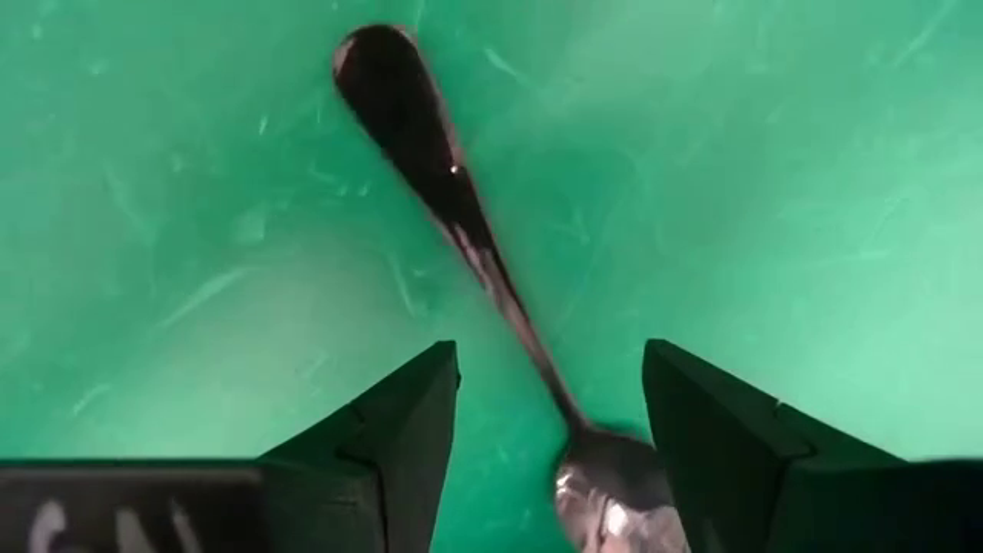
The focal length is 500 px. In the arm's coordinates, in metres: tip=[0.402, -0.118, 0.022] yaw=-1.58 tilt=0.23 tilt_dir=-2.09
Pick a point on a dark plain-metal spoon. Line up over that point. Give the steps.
Dark plain-metal spoon: at (460, 231)
Going straight down, the gripper lands at: (516, 305)
Error right in the picture ~ -0.014 m
Error up in the picture ~ 0.022 m
Picture right, in the arm's axes = (cos(yaw), sin(yaw)) = (cos(-1.58), sin(-1.58)) = (-0.009, -1.000)
Picture up, in the arm's axes = (-sin(yaw), cos(yaw)) = (1.000, -0.009)
Move = error right * picture right + error up * picture up = -0.014 * (-0.009, -1.000) + 0.022 * (1.000, -0.009) = (0.022, 0.014) m
Target = tip + move = (0.402, -0.118) + (0.022, 0.014) = (0.424, -0.104) m
Length of the move = sqrt(0.022**2 + 0.014**2) = 0.026 m
Lined up to begin with (within 0.02 m)? 0.026 >= 0.02, so no
